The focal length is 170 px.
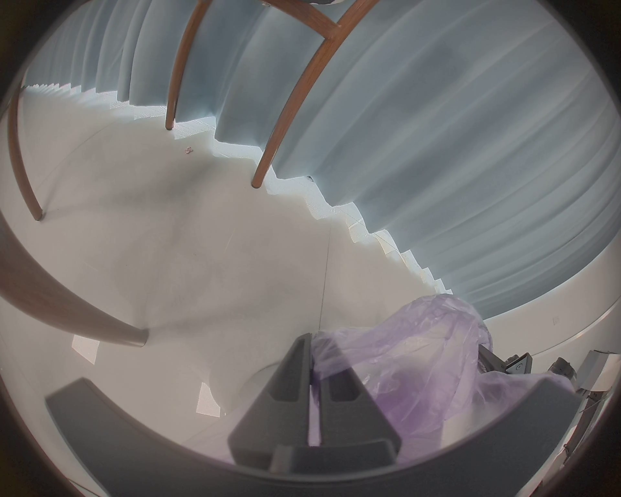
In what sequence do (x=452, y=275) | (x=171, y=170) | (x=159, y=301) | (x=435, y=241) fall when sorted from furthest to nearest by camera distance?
(x=452, y=275), (x=435, y=241), (x=171, y=170), (x=159, y=301)

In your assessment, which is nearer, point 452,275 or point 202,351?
point 202,351

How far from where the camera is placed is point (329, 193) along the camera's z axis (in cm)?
49.5

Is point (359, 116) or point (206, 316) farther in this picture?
point (359, 116)

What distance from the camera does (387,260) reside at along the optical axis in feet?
2.10

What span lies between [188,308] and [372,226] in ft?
1.86

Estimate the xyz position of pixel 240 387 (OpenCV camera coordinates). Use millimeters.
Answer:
(-116, 230, 214)

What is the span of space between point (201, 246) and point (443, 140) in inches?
26.24

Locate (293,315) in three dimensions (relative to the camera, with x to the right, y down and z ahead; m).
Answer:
(-0.035, 0.138, 0.331)

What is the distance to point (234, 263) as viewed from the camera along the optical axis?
1.018 feet

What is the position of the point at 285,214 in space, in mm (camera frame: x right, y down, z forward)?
(-67, -91, 440)

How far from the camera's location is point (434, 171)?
0.38 metres

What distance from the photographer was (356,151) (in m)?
0.40

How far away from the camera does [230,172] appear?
1.299ft

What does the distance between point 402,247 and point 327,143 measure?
51.5 centimetres

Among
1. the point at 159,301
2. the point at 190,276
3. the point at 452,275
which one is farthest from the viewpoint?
the point at 452,275

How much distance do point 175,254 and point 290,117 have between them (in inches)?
13.00

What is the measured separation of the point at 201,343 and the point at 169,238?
0.636 feet

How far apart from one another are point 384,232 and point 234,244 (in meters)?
0.61

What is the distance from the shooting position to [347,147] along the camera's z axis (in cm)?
41.0

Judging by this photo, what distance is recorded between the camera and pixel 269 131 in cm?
40.8

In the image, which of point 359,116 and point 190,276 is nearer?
point 190,276

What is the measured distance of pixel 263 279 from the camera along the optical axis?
33.0 cm
